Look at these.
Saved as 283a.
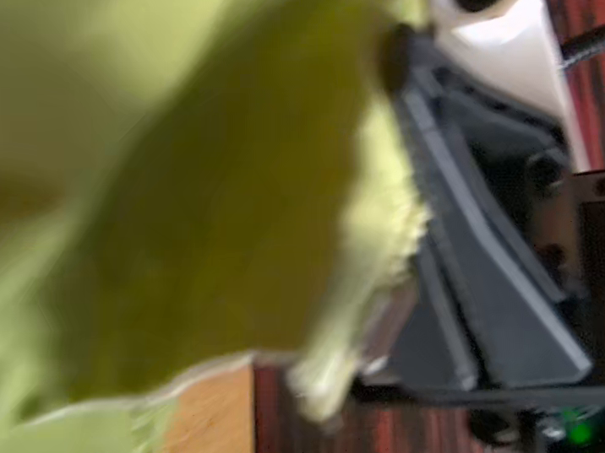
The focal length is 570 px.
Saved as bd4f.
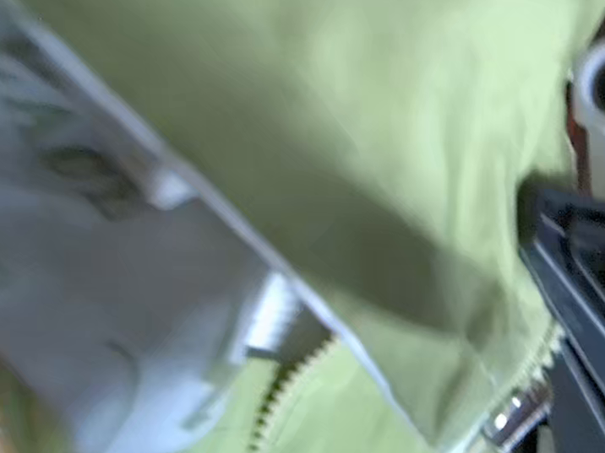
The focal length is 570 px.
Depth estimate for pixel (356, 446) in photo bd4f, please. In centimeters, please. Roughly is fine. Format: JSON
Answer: {"result_cm": 24}
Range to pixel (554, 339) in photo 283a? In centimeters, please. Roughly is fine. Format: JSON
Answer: {"result_cm": 11}
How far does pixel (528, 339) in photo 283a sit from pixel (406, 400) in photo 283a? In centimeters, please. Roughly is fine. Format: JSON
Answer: {"result_cm": 6}
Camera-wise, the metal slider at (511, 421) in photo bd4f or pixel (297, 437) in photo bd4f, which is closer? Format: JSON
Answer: {"result": "metal slider at (511, 421) in photo bd4f"}
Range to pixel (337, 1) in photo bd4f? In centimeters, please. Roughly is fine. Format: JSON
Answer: {"result_cm": 8}
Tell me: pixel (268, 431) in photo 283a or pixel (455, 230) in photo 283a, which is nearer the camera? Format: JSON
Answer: {"result": "pixel (455, 230) in photo 283a"}
